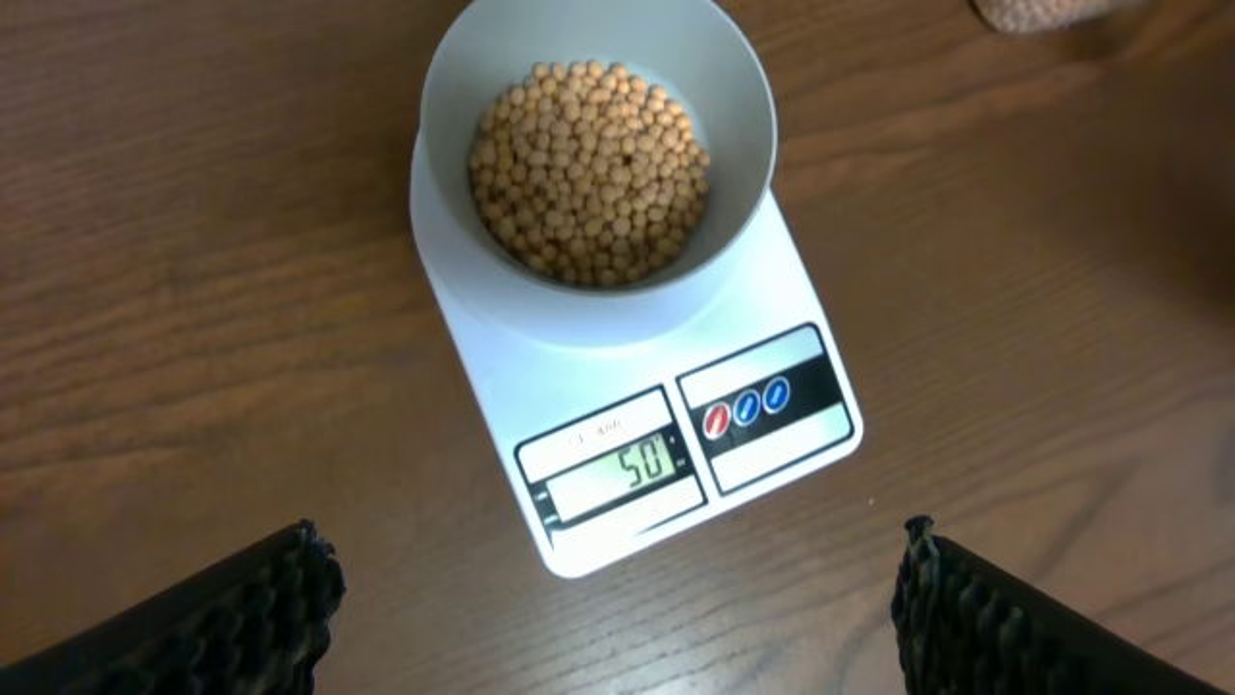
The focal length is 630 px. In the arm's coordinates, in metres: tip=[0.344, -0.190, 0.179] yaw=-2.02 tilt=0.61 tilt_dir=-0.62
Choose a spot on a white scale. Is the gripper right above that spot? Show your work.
White scale: at (666, 392)
Spot straight below the gripper: (572, 488)
Gap right in the image ≈ 0.039 m
Gap up in the image ≈ 0.040 m
Image right, in the arm's axes = (cos(yaw), sin(yaw)) = (cos(-2.02), sin(-2.02)) = (-0.434, -0.901)
Image up, in the arm's axes = (-sin(yaw), cos(yaw)) = (0.901, -0.434)
Move = gap right · image right + gap up · image up = 0.039 · (-0.434, -0.901) + 0.040 · (0.901, -0.434) = (0.019, -0.052) m
New position = tip + move = (0.344, -0.190) + (0.019, -0.052) = (0.363, -0.242) m
Length of the move = √(0.019² + (-0.052)²) = 0.055 m
Lined up (within 0.02 m)? 0.055 ≥ 0.02, so no
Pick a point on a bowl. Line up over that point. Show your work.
Bowl: at (680, 41)
Spot straight below the gripper: (572, 488)
Gap right in the image ≈ 0.036 m
Gap up in the image ≈ 0.167 m
Image right, in the arm's axes = (cos(yaw), sin(yaw)) = (cos(-2.02), sin(-2.02)) = (-0.434, -0.901)
Image up, in the arm's axes = (-sin(yaw), cos(yaw)) = (0.901, -0.434)
Move = gap right · image right + gap up · image up = 0.036 · (-0.434, -0.901) + 0.167 · (0.901, -0.434) = (0.135, -0.105) m
New position = tip + move = (0.344, -0.190) + (0.135, -0.105) = (0.479, -0.295) m
Length of the move = √(0.135² + (-0.105)²) = 0.171 m
Already lined up (within 0.02 m)? 0.171 ≥ 0.02, so no
